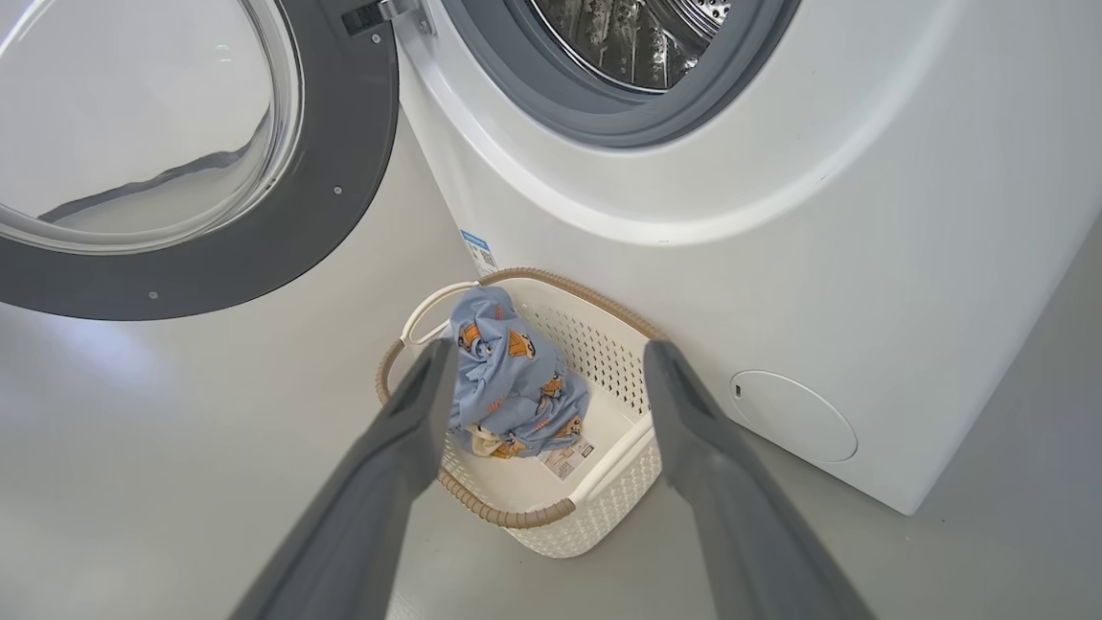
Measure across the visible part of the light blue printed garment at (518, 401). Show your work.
Real size: about 14.5 cm
Opposite edges: (518, 455), (519, 317)
Size in the image = sqrt((519 - 518)^2 + (455 - 317)^2) = 138 px
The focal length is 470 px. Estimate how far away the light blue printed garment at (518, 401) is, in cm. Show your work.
Distance from the camera = focal length * real size / size in the image = 470 * 14.5 / 138 = 49.4 cm
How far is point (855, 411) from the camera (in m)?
0.327
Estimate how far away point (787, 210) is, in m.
0.272
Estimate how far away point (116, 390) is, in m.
0.802
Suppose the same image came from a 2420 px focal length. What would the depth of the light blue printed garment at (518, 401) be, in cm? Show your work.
Distance from the camera = focal length * real size / size in the image = 2420 * 14.5 / 138 = 254.3 cm
